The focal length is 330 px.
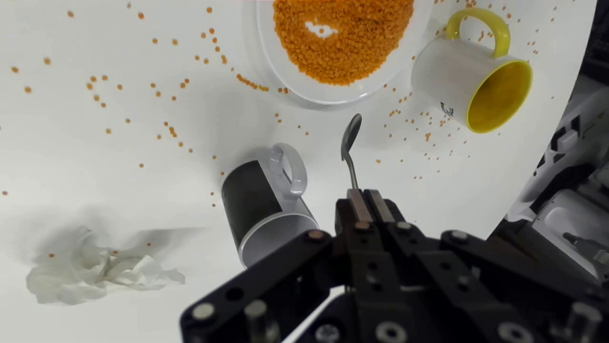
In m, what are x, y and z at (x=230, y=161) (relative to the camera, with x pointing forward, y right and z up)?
(0.371, -0.079, 0.011)

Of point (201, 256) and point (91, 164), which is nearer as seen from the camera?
point (91, 164)

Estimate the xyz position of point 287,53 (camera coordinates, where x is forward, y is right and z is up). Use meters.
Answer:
(0.317, -0.012, 0.114)

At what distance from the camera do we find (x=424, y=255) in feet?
0.335

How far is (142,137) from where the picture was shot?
12.47 inches

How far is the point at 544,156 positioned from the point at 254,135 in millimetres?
1706

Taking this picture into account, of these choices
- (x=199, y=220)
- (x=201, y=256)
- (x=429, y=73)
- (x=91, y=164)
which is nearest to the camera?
(x=91, y=164)

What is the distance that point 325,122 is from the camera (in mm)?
390

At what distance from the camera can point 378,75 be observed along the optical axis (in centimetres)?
36.5

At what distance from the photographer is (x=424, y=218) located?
600mm

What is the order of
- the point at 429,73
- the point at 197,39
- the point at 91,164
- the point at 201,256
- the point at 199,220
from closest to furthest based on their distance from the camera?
1. the point at 197,39
2. the point at 91,164
3. the point at 429,73
4. the point at 199,220
5. the point at 201,256

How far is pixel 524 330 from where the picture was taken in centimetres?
7.0

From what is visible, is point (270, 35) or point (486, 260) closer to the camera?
point (486, 260)

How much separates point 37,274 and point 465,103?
0.472m

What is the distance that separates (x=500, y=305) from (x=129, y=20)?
30.0 centimetres

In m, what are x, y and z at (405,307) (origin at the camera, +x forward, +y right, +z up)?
(0.078, 0.025, -0.033)

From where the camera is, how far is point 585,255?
112.8 centimetres

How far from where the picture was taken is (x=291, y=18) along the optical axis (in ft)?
0.976

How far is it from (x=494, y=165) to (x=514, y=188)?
0.131m

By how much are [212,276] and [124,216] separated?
0.533ft

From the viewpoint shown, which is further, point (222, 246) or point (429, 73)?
point (222, 246)

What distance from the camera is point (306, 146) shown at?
0.399 m

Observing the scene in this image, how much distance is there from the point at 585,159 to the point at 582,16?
1697 mm
